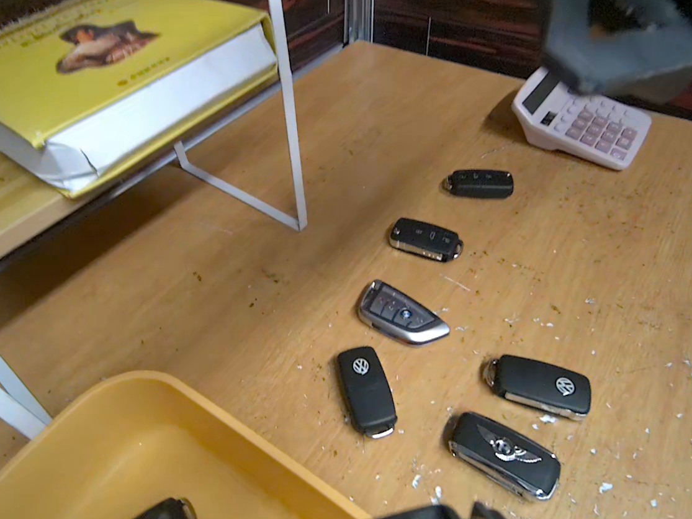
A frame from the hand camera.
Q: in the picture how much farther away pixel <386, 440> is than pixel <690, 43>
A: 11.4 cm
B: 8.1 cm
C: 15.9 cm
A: C
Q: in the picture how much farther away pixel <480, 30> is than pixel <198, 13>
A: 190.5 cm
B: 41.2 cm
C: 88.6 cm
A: B
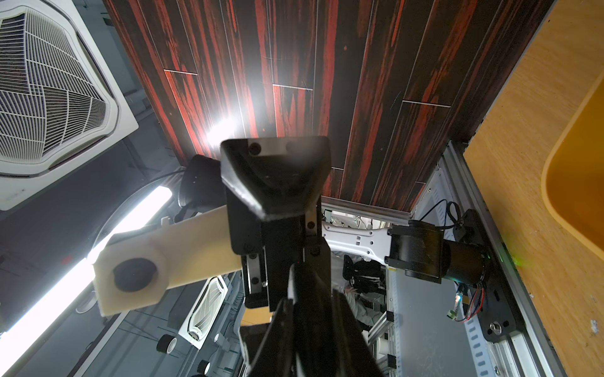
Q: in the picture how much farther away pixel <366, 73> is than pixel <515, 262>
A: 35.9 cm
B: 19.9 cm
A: B
